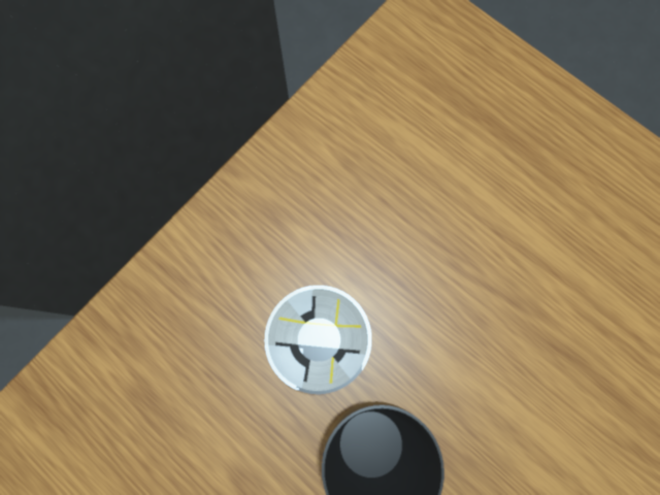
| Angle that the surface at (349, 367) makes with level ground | 63 degrees |
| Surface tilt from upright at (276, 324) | 26 degrees |
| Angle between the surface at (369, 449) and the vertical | 90 degrees |
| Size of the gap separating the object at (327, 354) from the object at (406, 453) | 1.9 centimeters |
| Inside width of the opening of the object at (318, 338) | 9.3 centimeters |
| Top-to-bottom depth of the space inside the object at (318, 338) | 4.5 centimeters |
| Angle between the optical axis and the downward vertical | 13 degrees |
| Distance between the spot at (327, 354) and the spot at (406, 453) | 11.9 centimeters |
